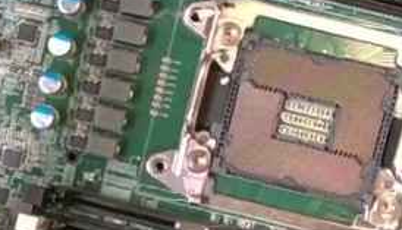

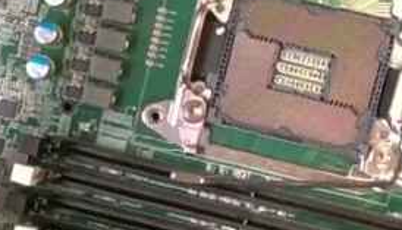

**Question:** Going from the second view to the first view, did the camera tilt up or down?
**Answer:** Up.

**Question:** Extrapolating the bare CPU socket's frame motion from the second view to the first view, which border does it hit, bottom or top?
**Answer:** Bottom.

